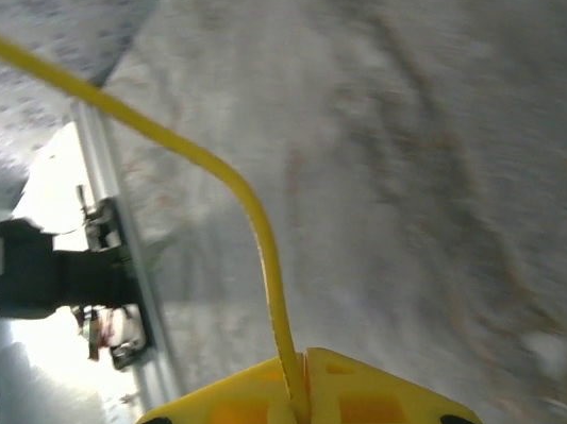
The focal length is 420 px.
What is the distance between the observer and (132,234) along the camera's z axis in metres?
0.49

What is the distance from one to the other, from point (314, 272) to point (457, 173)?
12.5 centimetres

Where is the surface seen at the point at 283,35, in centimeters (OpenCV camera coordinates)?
(0.0, -15.6, 36.8)

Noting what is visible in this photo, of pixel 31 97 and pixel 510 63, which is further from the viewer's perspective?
pixel 31 97

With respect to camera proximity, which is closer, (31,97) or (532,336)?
(532,336)

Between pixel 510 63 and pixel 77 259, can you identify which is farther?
pixel 77 259

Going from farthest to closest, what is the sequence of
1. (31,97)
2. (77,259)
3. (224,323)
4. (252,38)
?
(31,97)
(77,259)
(252,38)
(224,323)

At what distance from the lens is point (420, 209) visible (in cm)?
26.4

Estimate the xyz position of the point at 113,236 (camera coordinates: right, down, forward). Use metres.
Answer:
(-0.203, 0.029, 0.503)

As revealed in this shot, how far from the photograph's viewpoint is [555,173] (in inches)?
8.52

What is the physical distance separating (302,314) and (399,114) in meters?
0.16

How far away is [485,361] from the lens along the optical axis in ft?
0.74

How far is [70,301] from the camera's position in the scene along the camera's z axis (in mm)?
428

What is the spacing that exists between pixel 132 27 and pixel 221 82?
0.27m

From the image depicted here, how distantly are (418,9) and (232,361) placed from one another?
311 millimetres

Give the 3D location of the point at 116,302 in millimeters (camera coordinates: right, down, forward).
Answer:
(-185, 101, 467)

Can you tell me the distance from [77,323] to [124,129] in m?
0.26

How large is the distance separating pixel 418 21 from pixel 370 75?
0.05 metres

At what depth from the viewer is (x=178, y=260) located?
42.4 cm

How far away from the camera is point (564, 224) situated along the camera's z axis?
8.30 inches

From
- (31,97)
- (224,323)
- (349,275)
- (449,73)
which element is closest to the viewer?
(449,73)

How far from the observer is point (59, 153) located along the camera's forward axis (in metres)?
0.66

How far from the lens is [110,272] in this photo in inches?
18.04
